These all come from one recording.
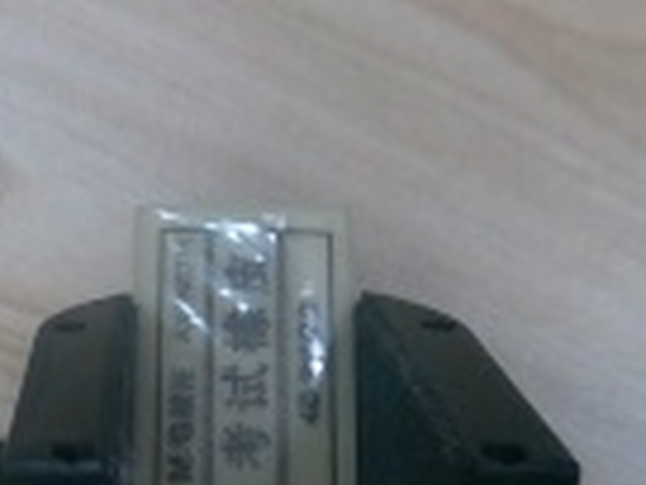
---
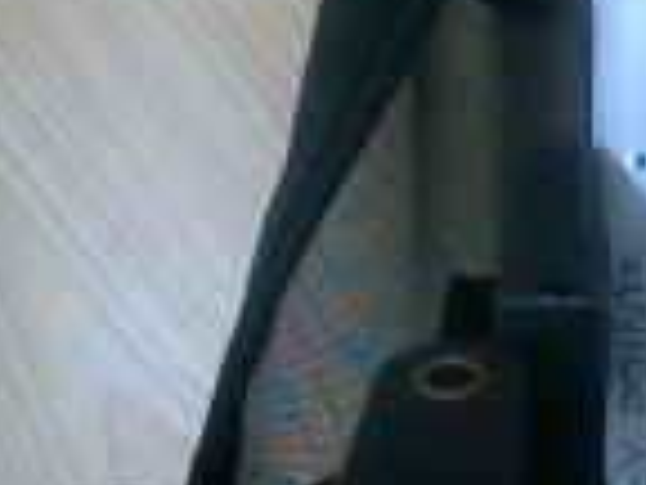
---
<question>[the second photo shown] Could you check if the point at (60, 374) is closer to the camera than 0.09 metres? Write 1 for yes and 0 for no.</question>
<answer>0</answer>
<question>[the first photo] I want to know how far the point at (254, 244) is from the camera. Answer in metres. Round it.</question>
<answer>0.11 metres</answer>
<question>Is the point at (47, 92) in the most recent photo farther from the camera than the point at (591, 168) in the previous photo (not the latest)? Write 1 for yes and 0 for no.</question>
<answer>1</answer>
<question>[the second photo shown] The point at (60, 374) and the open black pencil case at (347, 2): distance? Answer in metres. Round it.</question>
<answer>0.10 metres</answer>
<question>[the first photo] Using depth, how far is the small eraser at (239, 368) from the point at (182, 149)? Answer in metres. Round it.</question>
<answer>0.05 metres</answer>
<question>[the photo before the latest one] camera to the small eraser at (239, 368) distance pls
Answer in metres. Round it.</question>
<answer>0.10 metres</answer>
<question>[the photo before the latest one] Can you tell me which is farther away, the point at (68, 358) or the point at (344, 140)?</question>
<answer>The point at (344, 140)</answer>
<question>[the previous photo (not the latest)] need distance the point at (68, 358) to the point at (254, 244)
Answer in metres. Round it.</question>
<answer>0.03 metres</answer>
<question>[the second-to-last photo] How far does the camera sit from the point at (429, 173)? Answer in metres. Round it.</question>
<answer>0.15 metres</answer>
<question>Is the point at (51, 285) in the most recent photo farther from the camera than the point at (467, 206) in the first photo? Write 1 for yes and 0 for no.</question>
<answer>1</answer>
